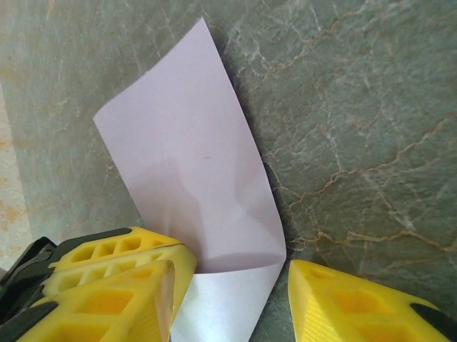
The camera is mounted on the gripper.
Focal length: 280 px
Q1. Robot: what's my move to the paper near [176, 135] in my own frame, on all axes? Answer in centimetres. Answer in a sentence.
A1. Move 2.7 centimetres left, 2.8 centimetres up and 6.0 centimetres forward.

